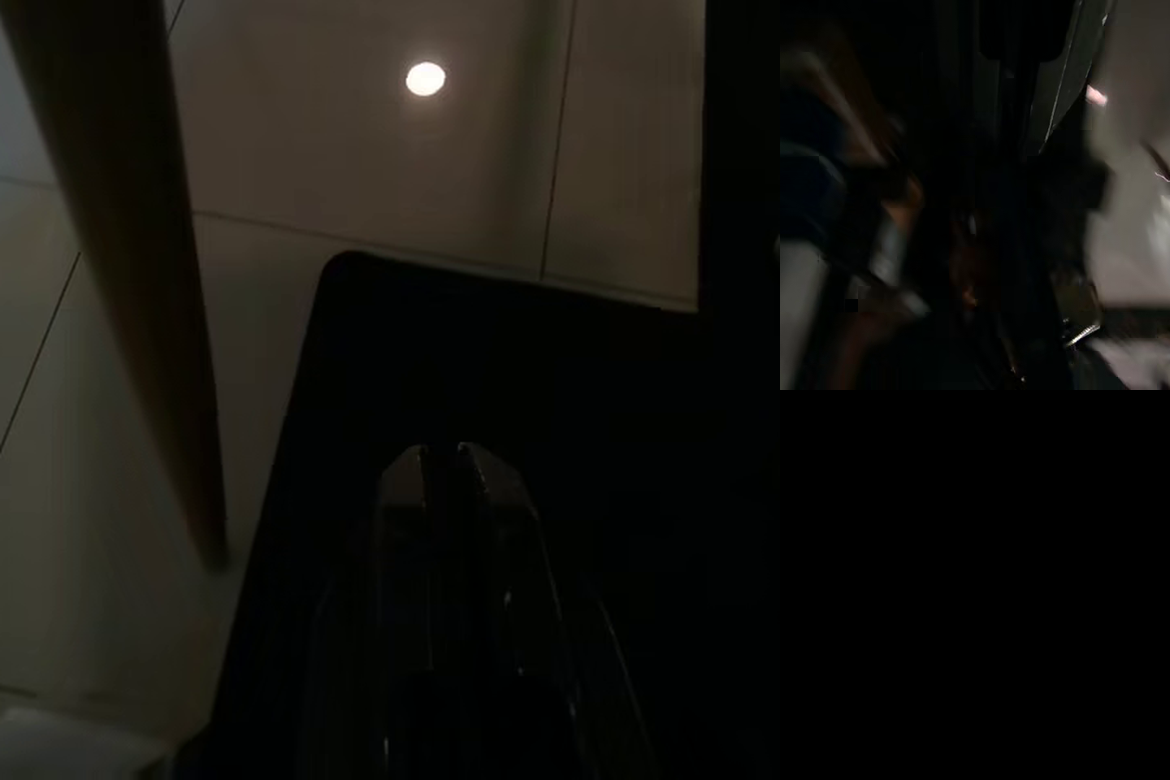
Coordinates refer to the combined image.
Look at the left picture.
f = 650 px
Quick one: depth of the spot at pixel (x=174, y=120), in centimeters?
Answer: 29.0cm
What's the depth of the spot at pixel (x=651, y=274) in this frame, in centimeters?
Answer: 84.5cm
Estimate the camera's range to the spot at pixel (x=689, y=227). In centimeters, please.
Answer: 86.8cm
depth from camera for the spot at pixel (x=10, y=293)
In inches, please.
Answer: 31.9in
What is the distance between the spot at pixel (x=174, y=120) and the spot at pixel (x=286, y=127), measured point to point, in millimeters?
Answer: 647mm
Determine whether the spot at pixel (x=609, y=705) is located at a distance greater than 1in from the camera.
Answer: Yes
